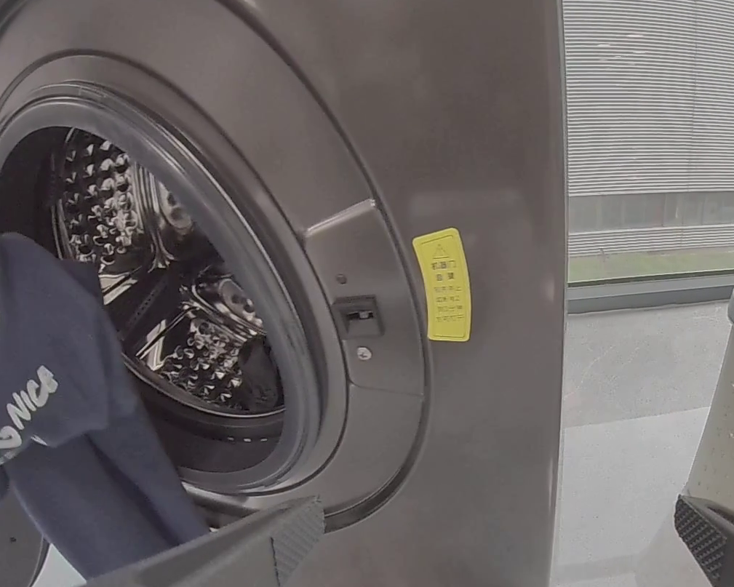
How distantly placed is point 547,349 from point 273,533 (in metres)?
0.143

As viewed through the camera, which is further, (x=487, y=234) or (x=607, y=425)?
(x=607, y=425)

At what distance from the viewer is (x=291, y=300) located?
20.0 centimetres

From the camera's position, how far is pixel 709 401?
1.699 feet

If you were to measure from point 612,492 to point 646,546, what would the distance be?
0.352 feet

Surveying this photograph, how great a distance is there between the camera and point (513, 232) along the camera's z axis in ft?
0.481

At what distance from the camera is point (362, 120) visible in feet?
0.472

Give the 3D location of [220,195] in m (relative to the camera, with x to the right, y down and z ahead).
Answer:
(-0.071, -0.046, 0.182)

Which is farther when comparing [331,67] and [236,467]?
[236,467]

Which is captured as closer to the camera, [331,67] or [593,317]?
[331,67]

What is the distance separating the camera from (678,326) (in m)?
0.729

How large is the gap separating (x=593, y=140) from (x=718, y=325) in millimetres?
583

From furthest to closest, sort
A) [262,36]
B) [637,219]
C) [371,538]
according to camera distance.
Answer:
[637,219] → [371,538] → [262,36]

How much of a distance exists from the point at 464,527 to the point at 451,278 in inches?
8.76

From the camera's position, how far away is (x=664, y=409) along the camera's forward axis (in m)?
0.550

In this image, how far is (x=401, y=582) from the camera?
356mm

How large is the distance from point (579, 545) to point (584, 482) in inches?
4.45

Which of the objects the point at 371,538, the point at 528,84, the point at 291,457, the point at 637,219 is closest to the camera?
the point at 528,84

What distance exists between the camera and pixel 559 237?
0.142 metres

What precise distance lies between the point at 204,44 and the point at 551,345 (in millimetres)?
209

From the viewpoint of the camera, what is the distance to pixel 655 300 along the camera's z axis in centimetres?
83.0

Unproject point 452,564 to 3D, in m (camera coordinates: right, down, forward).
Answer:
(0.066, 0.259, 0.307)

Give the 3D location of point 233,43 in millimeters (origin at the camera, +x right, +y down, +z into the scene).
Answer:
(-61, -101, 144)
